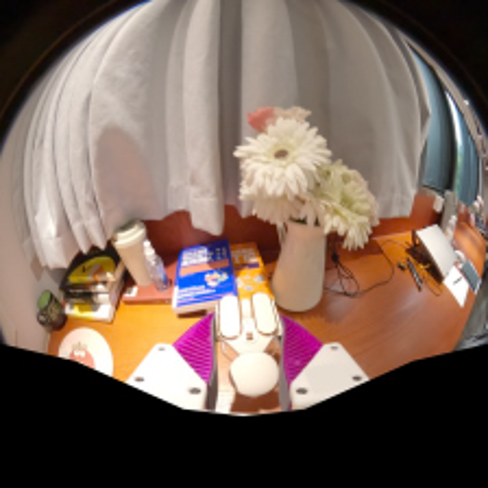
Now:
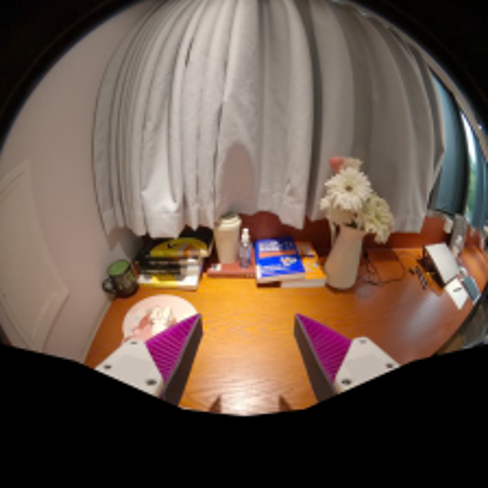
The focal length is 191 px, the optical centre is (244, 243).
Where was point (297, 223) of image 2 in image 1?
[210, 225]
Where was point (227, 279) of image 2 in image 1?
[145, 307]
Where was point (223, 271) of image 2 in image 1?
[138, 297]
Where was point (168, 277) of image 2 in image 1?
[86, 307]
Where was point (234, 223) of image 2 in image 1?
[132, 235]
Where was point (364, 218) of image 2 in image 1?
[320, 208]
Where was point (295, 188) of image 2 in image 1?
[195, 171]
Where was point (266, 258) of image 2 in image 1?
[188, 275]
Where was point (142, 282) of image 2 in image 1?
[68, 312]
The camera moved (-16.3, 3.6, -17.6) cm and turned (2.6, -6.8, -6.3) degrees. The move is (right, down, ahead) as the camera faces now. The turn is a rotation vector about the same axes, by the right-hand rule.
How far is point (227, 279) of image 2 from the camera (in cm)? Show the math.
In image 1: (145, 307)
Lens distortion: too large to triangulate
Depth by eye ≈ 60.7 cm
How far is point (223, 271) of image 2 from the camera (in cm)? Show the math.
In image 1: (138, 297)
Lens distortion: too large to triangulate
Depth by eye ≈ 61.0 cm
